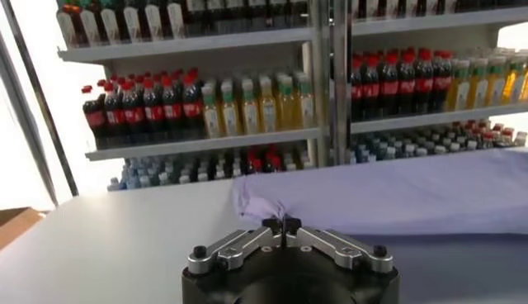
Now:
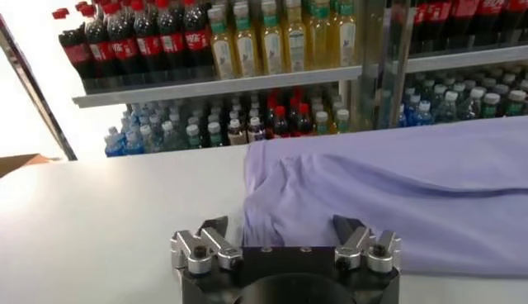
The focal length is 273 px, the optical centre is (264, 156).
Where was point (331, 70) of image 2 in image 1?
[295, 131]
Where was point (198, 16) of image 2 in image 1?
[193, 91]
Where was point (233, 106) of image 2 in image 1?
[219, 160]
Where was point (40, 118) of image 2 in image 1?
[39, 176]
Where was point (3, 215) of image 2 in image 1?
[73, 220]
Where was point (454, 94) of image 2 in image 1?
[393, 149]
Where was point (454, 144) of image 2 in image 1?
[353, 174]
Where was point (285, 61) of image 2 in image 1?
[260, 125]
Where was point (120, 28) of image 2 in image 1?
[133, 99]
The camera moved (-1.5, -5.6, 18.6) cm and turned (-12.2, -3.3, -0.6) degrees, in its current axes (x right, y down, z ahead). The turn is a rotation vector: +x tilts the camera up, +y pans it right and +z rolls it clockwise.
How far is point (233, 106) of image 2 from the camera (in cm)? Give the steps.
Match in image 1: (219, 160)
Lens distortion: small
Corrected for the turn = (219, 160) rotated by (12.2, 3.3, 0.6) degrees = (235, 101)
Disparity in y = 101 - 106 = -5 px, too small to triangulate
Depth: about 100.9 cm
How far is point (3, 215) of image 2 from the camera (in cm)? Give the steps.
Match in image 1: (73, 220)
Lens distortion: small
Corrected for the turn = (73, 220) rotated by (12.2, 3.3, 0.6) degrees = (100, 158)
Disparity in x = 100 - 3 = 97 px
Pixels from centre = 100 - 264 = -164 px
Depth = (focal length * move right - pixels from centre * move ahead) / disparity = (273 * (-1.5) - (-164) * 18.6) / 97 = (-409.5 - (-3050.4)) / 97 = 2640.9 / 97 = 27.2 cm
